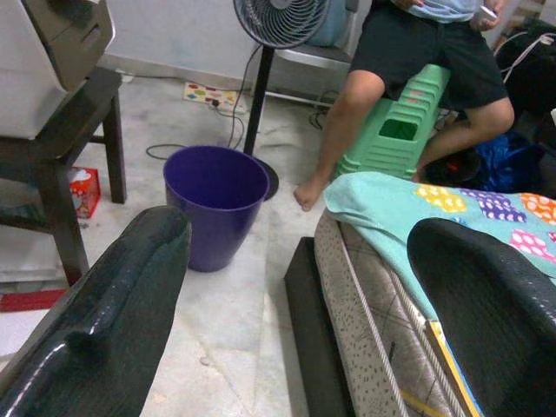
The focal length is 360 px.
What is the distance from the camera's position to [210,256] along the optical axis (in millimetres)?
1003

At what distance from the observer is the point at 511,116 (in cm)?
130.6

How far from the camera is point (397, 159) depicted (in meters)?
1.474

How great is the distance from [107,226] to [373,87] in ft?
3.078

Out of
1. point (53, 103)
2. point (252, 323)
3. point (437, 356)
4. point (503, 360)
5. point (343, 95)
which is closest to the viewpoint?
point (503, 360)

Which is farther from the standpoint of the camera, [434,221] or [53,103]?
[53,103]

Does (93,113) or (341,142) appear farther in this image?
(341,142)

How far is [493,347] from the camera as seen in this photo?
0.069 m

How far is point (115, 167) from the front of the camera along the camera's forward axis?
1099mm

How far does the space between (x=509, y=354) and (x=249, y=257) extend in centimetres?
111.3

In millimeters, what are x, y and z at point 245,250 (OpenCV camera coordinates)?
(-114, 142, 1177)

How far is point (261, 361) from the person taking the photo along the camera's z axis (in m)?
0.915

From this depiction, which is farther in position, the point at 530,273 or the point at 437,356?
the point at 437,356

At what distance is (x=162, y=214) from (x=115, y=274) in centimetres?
2.7

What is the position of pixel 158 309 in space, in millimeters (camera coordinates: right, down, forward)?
(-26, 22, 76)

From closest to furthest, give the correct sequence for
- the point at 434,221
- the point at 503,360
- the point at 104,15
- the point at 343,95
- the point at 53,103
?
the point at 503,360
the point at 434,221
the point at 53,103
the point at 104,15
the point at 343,95

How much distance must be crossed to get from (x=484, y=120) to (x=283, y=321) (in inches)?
41.21

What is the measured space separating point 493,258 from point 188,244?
0.073 metres

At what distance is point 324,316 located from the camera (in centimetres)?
82.6

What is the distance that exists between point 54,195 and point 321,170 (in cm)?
92.6

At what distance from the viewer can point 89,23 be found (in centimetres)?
68.0

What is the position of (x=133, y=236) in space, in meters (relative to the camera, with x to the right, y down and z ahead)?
(-0.032, 0.006, 0.077)

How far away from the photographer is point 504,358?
0.216ft
